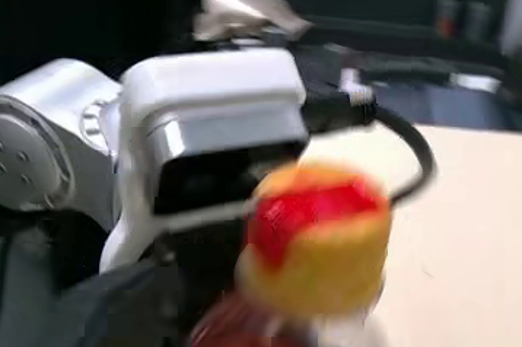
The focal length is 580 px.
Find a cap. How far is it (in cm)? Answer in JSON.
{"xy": [314, 236], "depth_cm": 11.2}
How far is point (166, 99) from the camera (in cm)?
13.2
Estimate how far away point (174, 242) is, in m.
0.170
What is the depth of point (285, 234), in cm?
11.3
